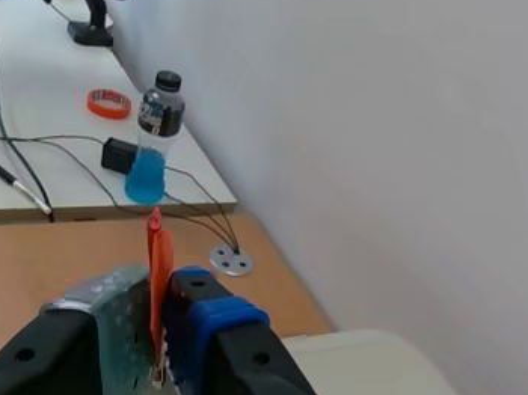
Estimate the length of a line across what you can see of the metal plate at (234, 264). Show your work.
Physical span ≈ 6.7 cm
Edges: (212, 254), (250, 268)
Span in the image = √((250 − 212)² + (268 − 254)²) = 40 px
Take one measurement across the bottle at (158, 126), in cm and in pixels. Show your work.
Physical span ≈ 22.5 cm
Edges: (143, 202), (169, 72)
Span in the image = √((169 − 143)² + (202 − 72)²) = 133 px
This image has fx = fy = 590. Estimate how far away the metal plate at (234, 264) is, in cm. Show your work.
Distance from the camera = focal length × physical span ÷ span in the image = 590 × 6.7 ÷ 40 = 98.8 cm
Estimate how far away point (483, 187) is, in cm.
65.8
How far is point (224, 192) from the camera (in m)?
1.108
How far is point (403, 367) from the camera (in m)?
0.563
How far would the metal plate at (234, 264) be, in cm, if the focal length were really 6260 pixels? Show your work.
Distance from the camera = focal length × physical span ÷ span in the image = 6260 × 6.7 ÷ 40 = 1048.5 cm
